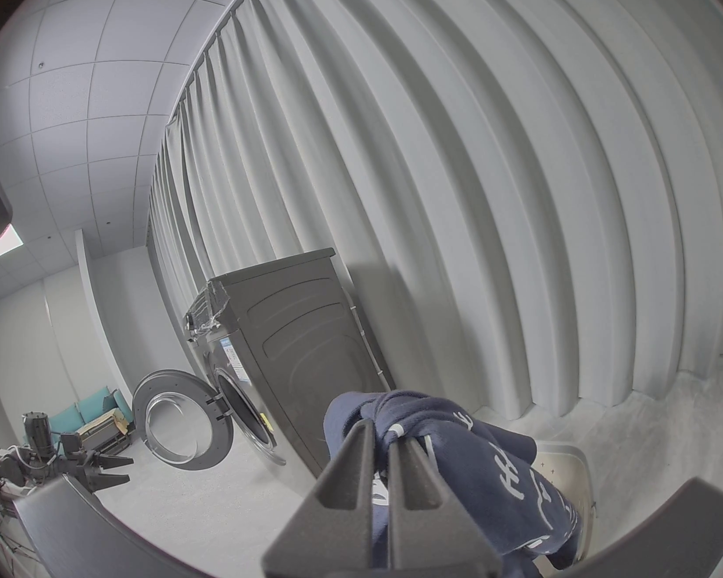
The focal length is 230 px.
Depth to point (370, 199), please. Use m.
It's 0.801 m away.
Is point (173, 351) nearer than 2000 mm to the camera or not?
No
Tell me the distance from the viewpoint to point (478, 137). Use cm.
Looks like 54.5 cm.
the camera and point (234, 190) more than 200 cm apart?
No
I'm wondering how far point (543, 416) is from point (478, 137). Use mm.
Close to 993 mm.
